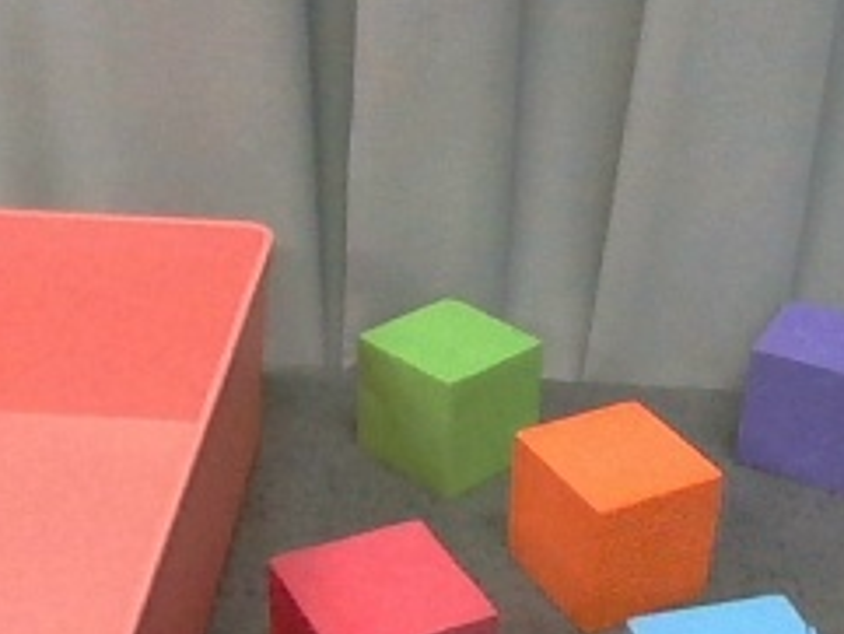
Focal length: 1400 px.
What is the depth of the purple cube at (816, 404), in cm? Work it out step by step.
Physical span ≈ 8.2 cm
Edges: (796, 477), (842, 311)
Span in pixels = sqrt((842 - 796)^2 + (477 - 311)^2) = 172 px
Depth = focal length * physical span / span in pixels = 1400 * 8.2 / 172 = 66.7 cm
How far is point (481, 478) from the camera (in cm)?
64.4
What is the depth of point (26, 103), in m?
0.669
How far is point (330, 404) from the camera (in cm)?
70.3
